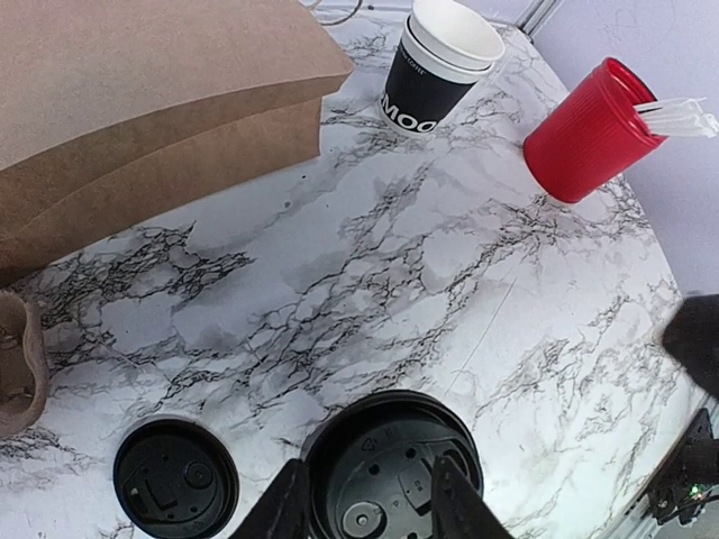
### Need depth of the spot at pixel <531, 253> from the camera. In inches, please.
roughly 14.4 inches

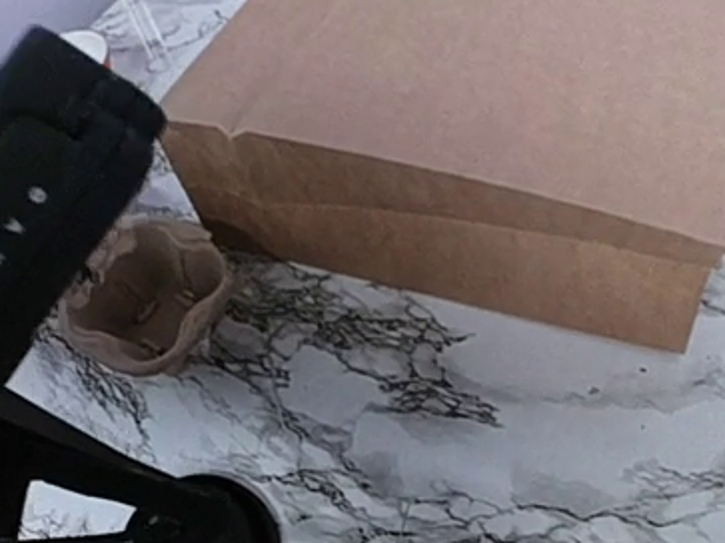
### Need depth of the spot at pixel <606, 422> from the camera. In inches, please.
roughly 13.7 inches

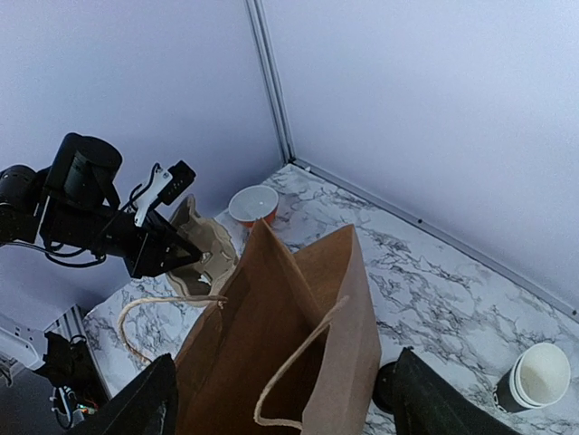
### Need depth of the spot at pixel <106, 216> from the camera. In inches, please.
roughly 12.4 inches

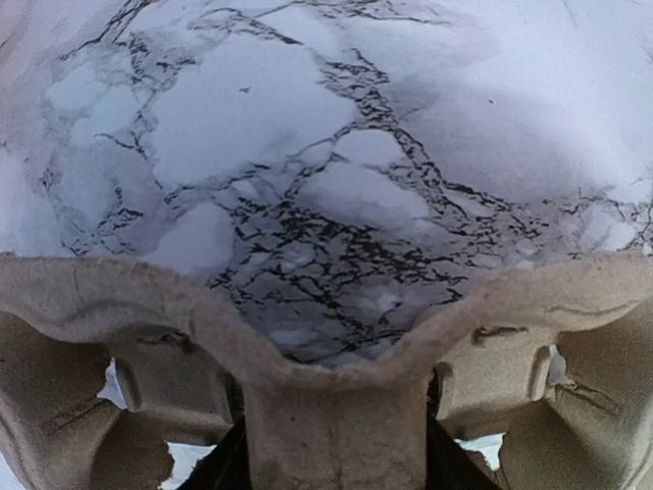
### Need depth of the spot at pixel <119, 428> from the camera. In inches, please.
roughly 3.3 inches

